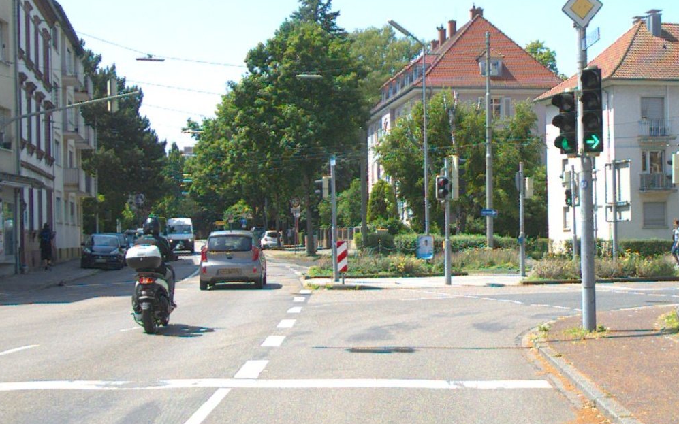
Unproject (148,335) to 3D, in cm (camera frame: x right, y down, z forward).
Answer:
(-267, 167, 1573)

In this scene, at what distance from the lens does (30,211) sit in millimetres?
45459

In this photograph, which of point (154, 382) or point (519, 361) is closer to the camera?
point (154, 382)

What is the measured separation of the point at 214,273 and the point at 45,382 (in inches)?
664

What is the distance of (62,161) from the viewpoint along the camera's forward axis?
5843 cm

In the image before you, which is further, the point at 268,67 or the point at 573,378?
the point at 268,67

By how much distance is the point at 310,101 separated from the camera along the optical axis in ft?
215

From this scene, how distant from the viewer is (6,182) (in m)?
35.8

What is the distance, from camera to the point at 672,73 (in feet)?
206

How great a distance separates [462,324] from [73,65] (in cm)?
5257

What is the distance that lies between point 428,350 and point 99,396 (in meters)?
4.60

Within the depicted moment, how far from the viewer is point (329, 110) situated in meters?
64.2

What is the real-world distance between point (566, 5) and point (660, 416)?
7828mm

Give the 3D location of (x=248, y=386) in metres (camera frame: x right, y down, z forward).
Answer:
(-0.86, 1.59, 10.55)

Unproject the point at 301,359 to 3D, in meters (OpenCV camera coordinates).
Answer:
(-0.43, 1.62, 12.70)

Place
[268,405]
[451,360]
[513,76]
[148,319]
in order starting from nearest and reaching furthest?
[268,405] → [451,360] → [148,319] → [513,76]

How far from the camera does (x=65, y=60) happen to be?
6164 centimetres

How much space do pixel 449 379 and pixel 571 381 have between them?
1219mm

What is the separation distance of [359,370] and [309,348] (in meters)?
2.29

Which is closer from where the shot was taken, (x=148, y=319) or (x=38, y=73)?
(x=148, y=319)

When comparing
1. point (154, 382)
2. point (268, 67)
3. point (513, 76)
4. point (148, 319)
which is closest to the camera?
point (154, 382)

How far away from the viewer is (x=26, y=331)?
16748mm

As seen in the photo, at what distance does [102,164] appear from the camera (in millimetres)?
74755
